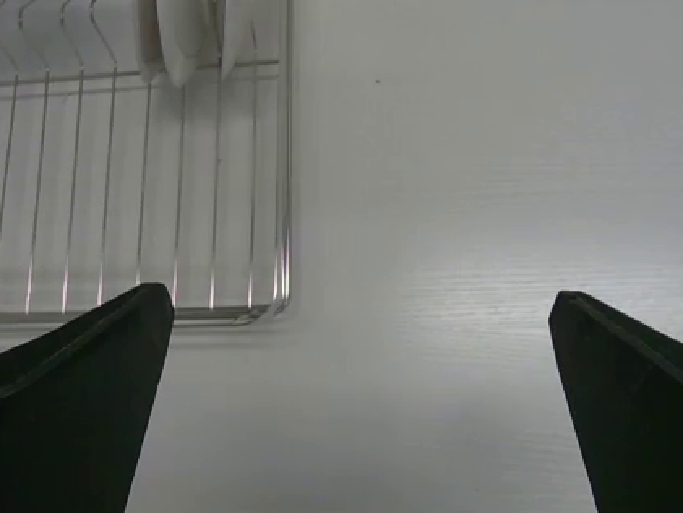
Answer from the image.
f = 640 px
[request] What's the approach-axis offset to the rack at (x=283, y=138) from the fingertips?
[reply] The rack at (x=283, y=138) is 295mm ahead.
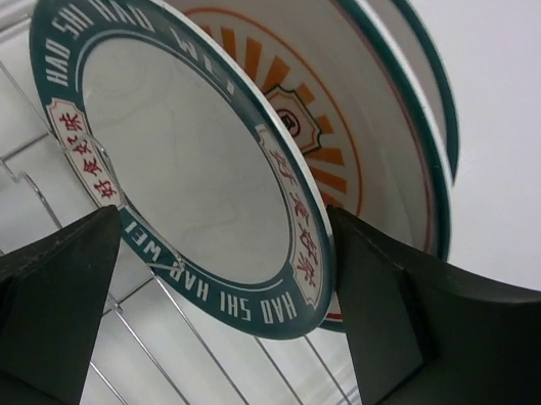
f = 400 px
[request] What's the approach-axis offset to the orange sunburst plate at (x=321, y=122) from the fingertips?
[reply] The orange sunburst plate at (x=321, y=122) is 23mm ahead.
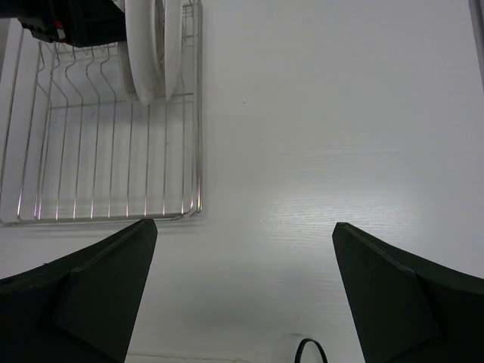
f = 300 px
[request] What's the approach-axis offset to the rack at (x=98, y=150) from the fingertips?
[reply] The rack at (x=98, y=150) is 291mm ahead.
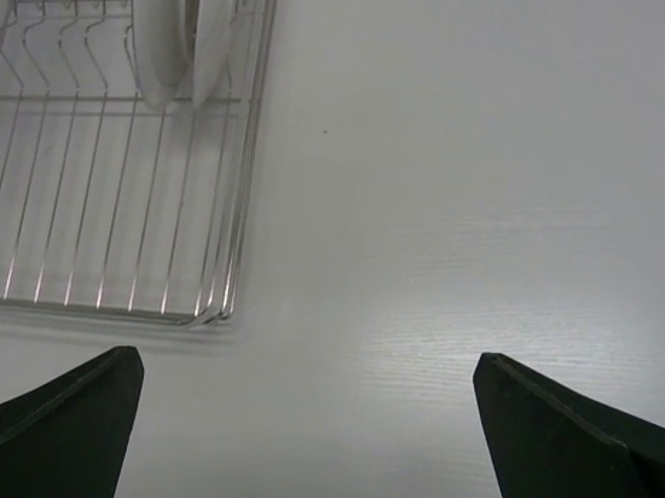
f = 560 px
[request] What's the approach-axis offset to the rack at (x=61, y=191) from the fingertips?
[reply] The rack at (x=61, y=191) is 324mm ahead.
